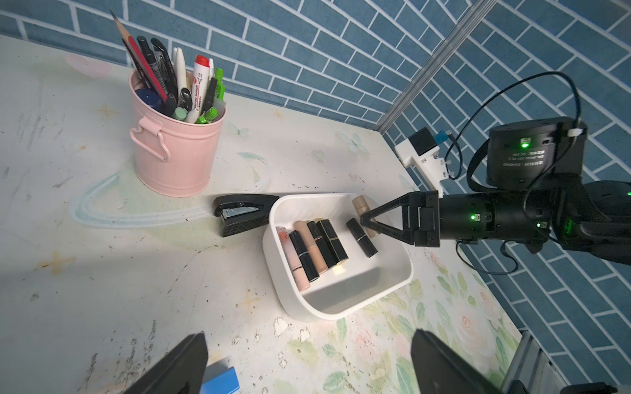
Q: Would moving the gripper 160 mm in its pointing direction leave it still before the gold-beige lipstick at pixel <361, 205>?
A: yep
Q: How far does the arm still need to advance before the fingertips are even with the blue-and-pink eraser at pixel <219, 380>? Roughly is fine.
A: 5 cm
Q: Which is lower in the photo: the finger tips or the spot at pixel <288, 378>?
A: the spot at pixel <288, 378>
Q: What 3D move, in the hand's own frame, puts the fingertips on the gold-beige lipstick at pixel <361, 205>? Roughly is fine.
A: right by 9 cm, down by 7 cm and forward by 26 cm
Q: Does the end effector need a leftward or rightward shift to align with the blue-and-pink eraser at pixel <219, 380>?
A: left
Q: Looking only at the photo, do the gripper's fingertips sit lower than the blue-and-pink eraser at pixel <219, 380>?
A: nope
